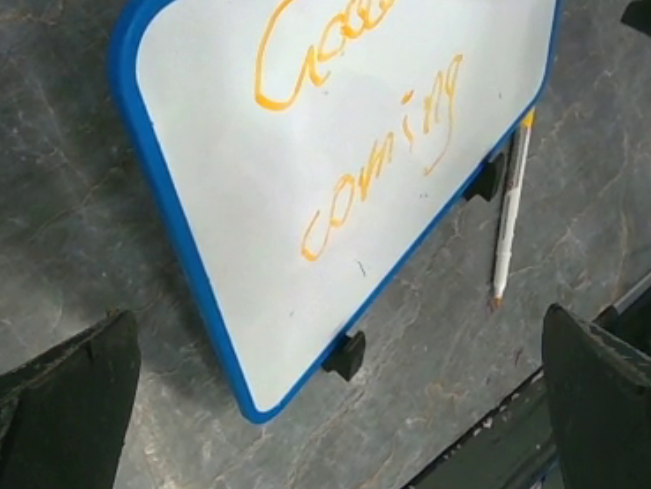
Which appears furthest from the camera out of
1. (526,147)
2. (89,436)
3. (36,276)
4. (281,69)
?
(526,147)

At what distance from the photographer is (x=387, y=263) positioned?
0.358 metres

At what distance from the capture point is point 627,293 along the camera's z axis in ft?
1.837

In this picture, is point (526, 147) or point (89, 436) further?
point (526, 147)

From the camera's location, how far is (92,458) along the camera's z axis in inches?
4.99

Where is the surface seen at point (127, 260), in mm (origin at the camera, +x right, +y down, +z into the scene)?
(-87, 7, 309)

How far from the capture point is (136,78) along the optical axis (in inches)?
6.87

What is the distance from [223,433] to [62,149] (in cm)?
14.9

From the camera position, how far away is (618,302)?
551mm

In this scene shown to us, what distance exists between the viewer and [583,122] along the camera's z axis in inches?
21.12

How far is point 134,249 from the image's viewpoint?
31.1 cm

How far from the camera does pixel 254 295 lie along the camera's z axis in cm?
26.5

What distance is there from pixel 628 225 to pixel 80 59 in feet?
1.486

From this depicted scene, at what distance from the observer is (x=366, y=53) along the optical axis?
25.8cm

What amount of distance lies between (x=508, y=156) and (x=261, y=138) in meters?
0.292

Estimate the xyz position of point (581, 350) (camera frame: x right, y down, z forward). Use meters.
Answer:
(0.046, 0.019, 0.124)

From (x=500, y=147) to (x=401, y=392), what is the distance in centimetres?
16.4

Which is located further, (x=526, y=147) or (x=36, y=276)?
(x=526, y=147)

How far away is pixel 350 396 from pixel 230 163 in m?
0.198

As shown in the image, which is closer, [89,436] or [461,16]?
[89,436]

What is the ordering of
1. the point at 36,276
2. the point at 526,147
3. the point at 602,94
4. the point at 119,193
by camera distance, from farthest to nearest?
the point at 602,94, the point at 526,147, the point at 119,193, the point at 36,276

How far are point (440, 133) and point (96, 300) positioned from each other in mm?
181

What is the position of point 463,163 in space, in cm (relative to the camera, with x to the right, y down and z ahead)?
(7.8, -4.6, 38.9)
